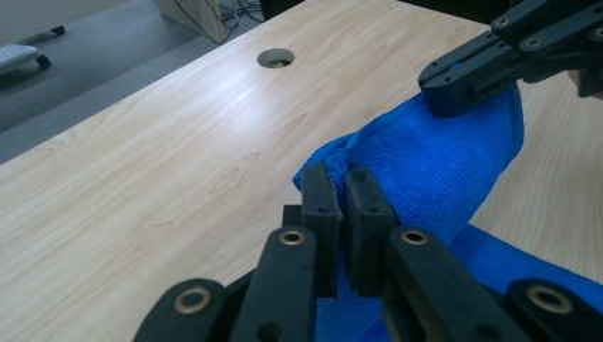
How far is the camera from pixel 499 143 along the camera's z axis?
152 mm

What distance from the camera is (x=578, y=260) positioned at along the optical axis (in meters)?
0.22

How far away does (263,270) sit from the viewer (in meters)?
0.06

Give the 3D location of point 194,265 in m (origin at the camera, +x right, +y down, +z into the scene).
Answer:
(-0.079, 0.071, 0.228)

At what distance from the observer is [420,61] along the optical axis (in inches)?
15.21

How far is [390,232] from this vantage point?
7.1cm

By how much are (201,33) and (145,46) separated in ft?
0.96

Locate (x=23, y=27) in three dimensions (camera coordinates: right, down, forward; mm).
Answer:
(-935, -480, 1034)

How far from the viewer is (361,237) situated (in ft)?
0.25

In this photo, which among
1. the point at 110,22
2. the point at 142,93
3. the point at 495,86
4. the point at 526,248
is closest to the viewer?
the point at 495,86

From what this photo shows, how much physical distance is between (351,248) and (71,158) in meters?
0.33

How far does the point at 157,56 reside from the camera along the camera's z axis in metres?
1.53

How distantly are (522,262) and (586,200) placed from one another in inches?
4.22

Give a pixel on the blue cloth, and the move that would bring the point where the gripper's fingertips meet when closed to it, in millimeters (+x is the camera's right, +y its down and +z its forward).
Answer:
(433, 167), offset (43, -8, 13)

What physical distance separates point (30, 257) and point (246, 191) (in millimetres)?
173

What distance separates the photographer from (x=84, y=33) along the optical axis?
1706 mm

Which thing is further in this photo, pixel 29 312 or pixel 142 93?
pixel 142 93

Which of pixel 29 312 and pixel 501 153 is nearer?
pixel 501 153
